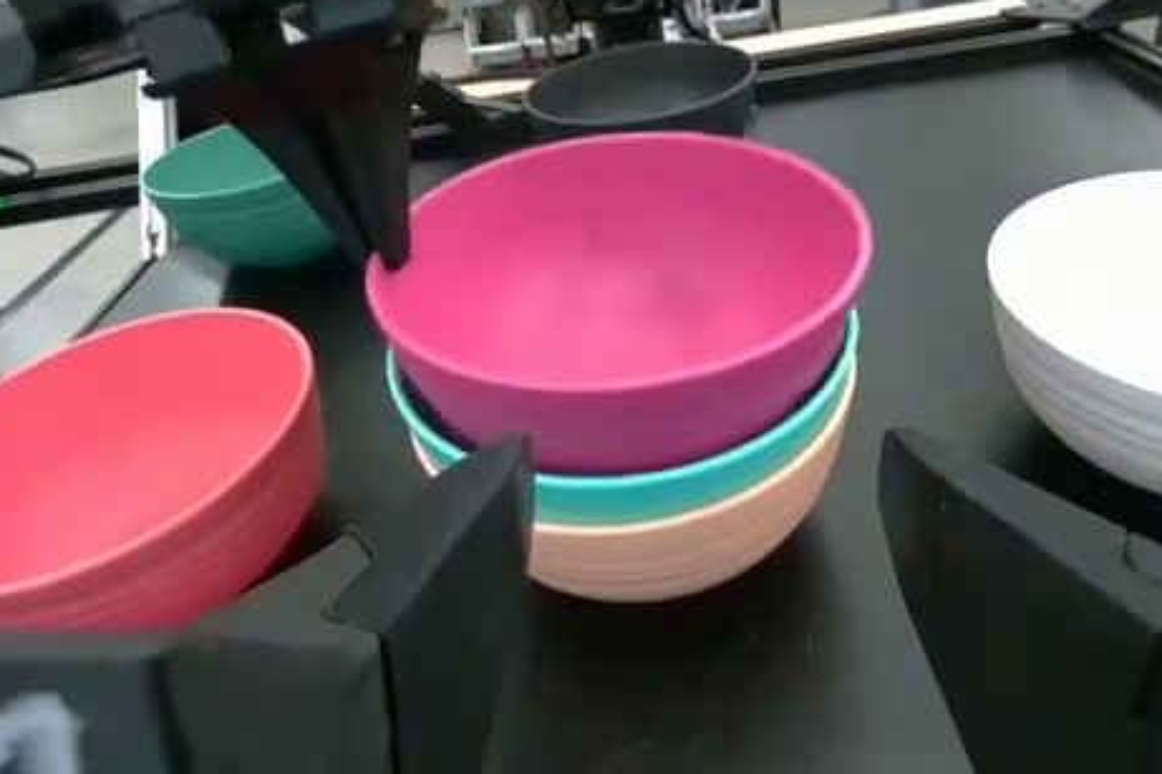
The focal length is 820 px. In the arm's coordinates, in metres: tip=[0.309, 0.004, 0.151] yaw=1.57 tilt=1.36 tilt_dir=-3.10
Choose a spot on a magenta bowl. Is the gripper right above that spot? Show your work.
Magenta bowl: pixel (623, 298)
Going straight down, the gripper lands: below the image
Offset right in the image: about -0.026 m
Offset up in the image: about 0.187 m
Image right, in the arm's axes = (cos(yaw), sin(yaw)) = (cos(1.57), sin(1.57)) = (0.001, 1.000)
Image up, in the arm's axes = (-sin(yaw), cos(yaw)) = (-1.000, 0.001)
Move = offset right * image right + offset up * image up = -0.026 * (0.001, 1.000) + 0.187 * (-1.000, 0.001) = (-0.187, -0.026) m
Goal = tip + move = (0.309, 0.004) + (-0.187, -0.026) = (0.122, -0.022) m
Distance to move = sqrt((-0.187)^2 + (-0.026)^2) = 0.189 m
Lined up (within 0.02 m)? 0.189 >= 0.02, so no
